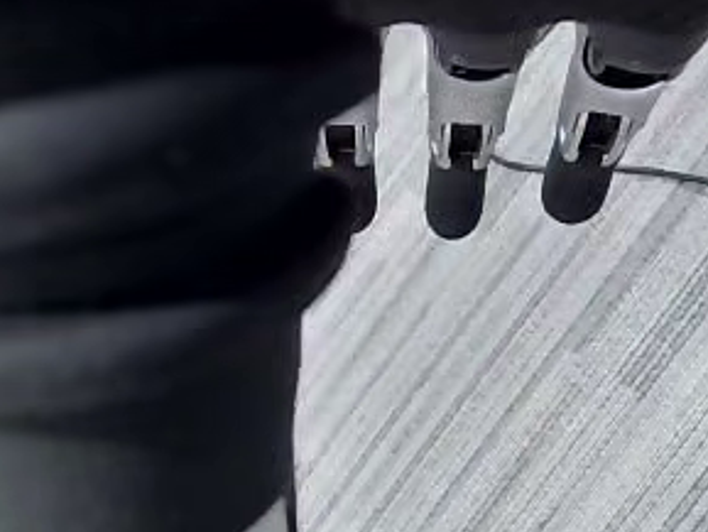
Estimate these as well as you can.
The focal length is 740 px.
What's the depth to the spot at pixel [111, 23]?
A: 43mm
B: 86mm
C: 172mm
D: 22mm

A

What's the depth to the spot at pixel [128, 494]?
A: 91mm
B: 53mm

B

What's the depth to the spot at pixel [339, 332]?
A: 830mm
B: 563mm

A

